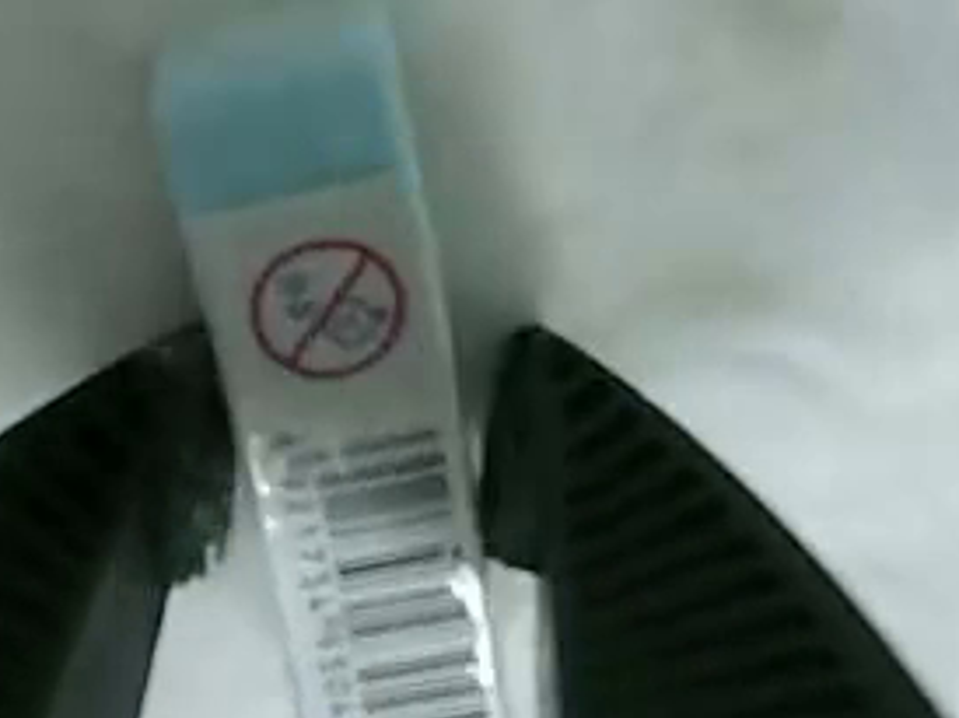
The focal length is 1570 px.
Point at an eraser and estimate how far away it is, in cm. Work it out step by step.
Pixel: (278, 110)
Endpoints: (240, 427), (453, 385)
Apparent span = sqrt((453 - 240)**2 + (427 - 385)**2) = 217 px
Real span ~ 1.7 cm
Depth = focal length * real span / apparent span = 1570 * 1.7 / 217 = 12.3 cm
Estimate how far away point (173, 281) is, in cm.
14.0
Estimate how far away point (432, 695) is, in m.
0.135
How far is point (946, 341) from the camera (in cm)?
14.3
